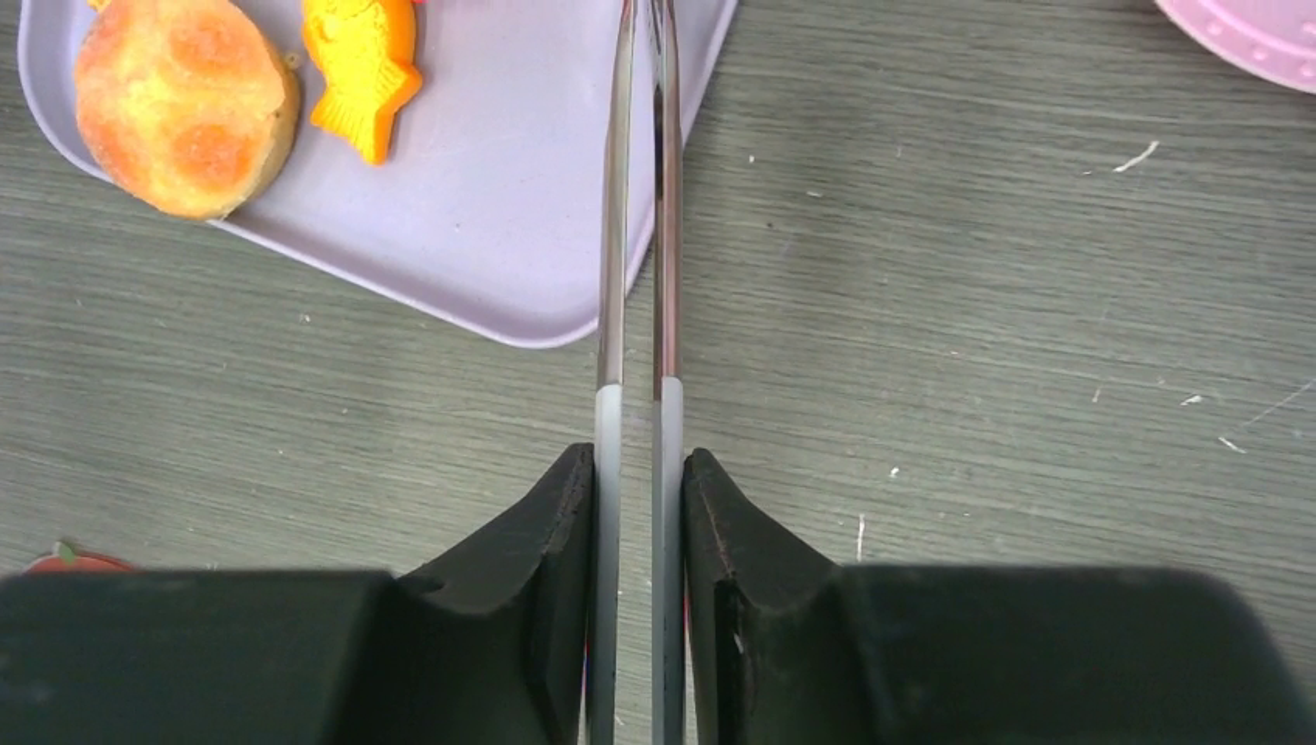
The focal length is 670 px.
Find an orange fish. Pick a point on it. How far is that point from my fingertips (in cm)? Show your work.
Where the fingertips would meet: at (636, 462), depth ~ 14.9 cm
Orange fish: at (359, 31), depth ~ 19.7 cm
Forward = object depth - fingertip depth = 19.7 - 14.9 = 4.8 cm
Right of the fingertips ~ -8.3 cm
Down from the fingertips ~ -12.2 cm
Distance = sqrt(forward**2 + right**2 + down**2) = sqrt(4.8**2 + (-8.3)**2 + (-12.2)**2) = 15.5 cm
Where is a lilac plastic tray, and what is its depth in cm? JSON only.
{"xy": [458, 228], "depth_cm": 22.0}
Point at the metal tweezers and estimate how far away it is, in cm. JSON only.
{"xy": [664, 526], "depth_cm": 12.3}
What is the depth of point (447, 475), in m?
0.241
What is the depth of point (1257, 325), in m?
0.189
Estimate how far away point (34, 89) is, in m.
0.223
